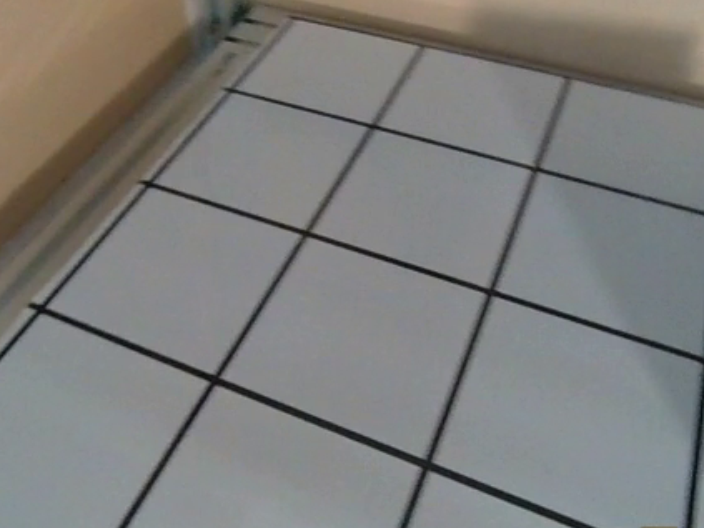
the depth at the surface at column 165, row 149, in cm? Answer: 39.7 cm
Is the surface at column 340, row 412 nearer than 20 cm to the camera or not? Answer: no
What is the distance between the surface at column 165, row 149 and the surface at column 520, row 24, measured point to point, in cm? Answer: 26.2 cm
